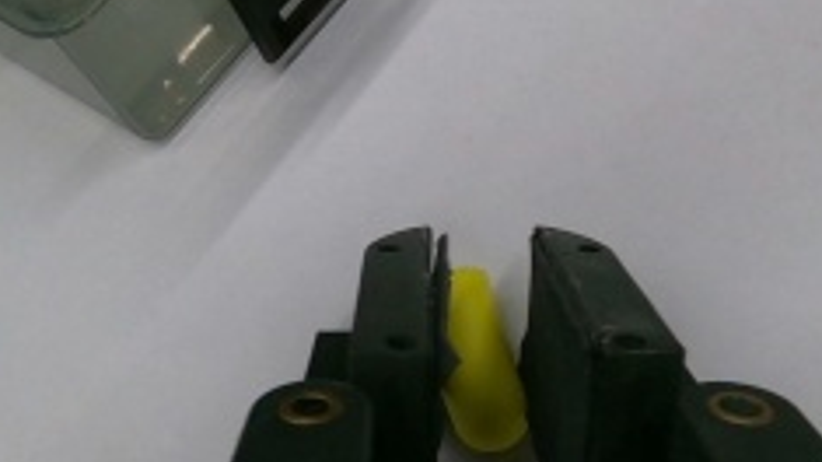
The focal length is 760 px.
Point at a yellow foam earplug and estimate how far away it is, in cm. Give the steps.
Pixel: (484, 390)
Endpoints: (469, 267), (490, 451)
Size in the image = sqrt((490 - 469)**2 + (451 - 267)**2) = 185 px
Physical size ~ 2.4 cm
Depth = focal length * physical size / size in the image = 760 * 2.4 / 185 = 9.9 cm
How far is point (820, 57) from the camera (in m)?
0.125
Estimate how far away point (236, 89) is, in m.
0.141
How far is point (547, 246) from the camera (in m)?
0.094
